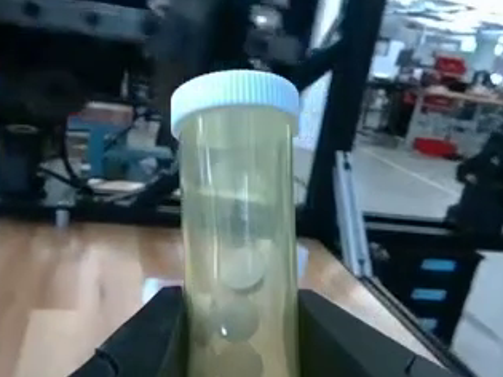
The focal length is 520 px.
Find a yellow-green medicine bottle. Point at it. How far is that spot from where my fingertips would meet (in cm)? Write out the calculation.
Where the fingertips would meet: pixel (247, 315), depth ≈ 11.0 cm
Yellow-green medicine bottle: pixel (235, 237), depth ≈ 9.5 cm
Forward = object depth − fingertip depth = 9.5 − 11.0 = -1.5 cm
Right of the fingertips ≈ -0.4 cm
Down from the fingertips ≈ -1.7 cm
Distance = √(forward² + right² + down²) = √((-1.5)² + (-0.4)² + (-1.7)²) = 2.3 cm
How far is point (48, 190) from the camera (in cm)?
59.1
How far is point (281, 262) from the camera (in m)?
0.096
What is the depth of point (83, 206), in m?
0.580
